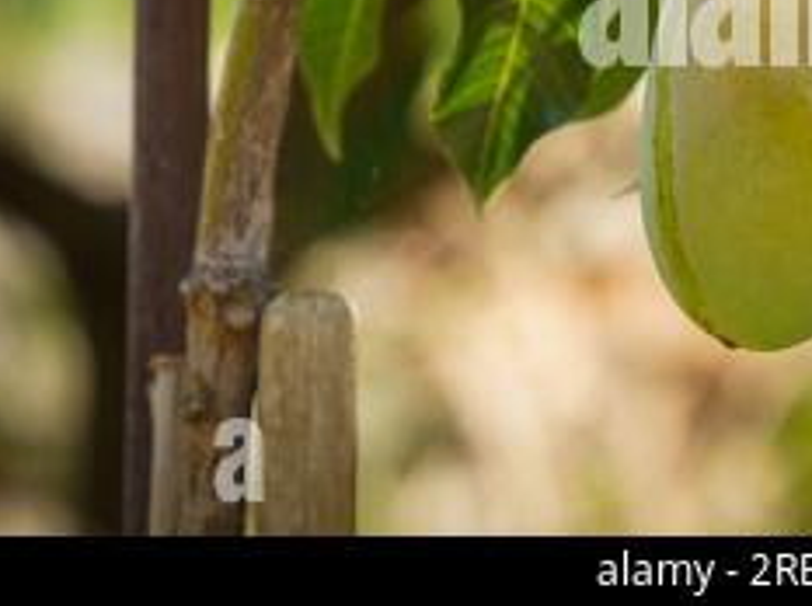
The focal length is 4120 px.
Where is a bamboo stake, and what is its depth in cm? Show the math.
Location: (308, 416)
Edges: (308, 294), (308, 534)
Apparent span = 534 - 294 = 240 px
Physical span ~ 5.5 cm
Distance from the camera = focal length * physical span / apparent span = 4120 * 5.5 / 240 = 94.4 cm
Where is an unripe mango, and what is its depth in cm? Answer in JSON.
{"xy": [810, 130], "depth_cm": 83.4}
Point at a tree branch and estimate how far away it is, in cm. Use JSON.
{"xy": [263, 92], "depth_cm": 96.7}
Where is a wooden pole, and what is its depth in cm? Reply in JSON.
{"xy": [165, 64], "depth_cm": 103.9}
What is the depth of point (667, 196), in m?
0.855
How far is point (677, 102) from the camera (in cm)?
84.5
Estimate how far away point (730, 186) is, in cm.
84.3
